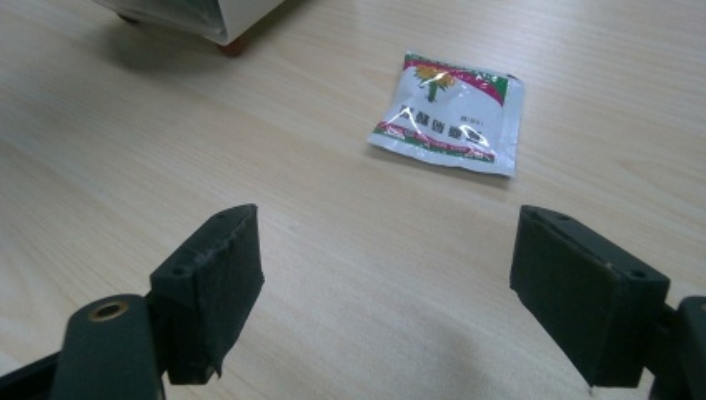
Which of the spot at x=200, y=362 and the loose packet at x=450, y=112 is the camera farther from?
the loose packet at x=450, y=112

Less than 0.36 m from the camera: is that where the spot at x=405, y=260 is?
yep

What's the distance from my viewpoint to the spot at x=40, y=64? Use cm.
22.6 cm

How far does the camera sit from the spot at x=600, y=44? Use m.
0.232 m

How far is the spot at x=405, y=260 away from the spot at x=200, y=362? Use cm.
9.3 cm

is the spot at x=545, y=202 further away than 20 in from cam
nope

